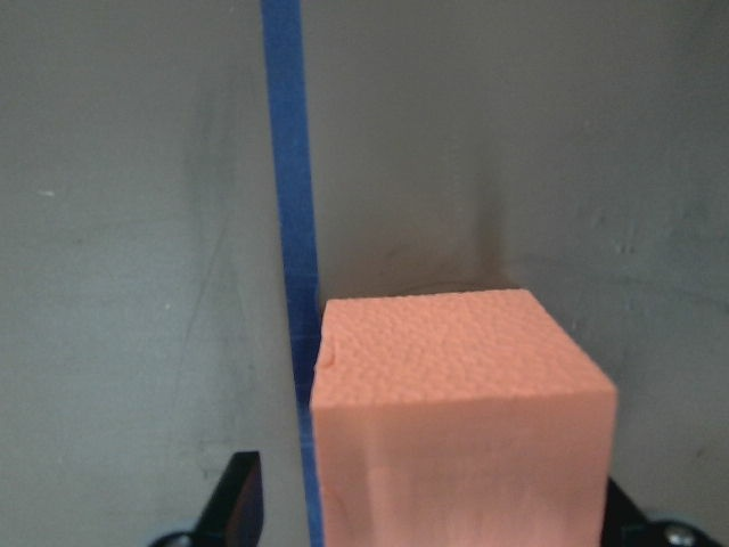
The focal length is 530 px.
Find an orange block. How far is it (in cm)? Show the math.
Position in the image: (464, 416)
Edge pixels: (313, 418), (613, 418)
Span in pixels = 613 - 313 = 300 px
Real span ≈ 6.1 cm
Distance = focal length * real span / span in pixels = 530 * 6.1 / 300 = 10.8 cm
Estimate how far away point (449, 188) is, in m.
0.148
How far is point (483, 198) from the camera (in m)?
0.149
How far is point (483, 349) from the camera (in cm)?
12.2
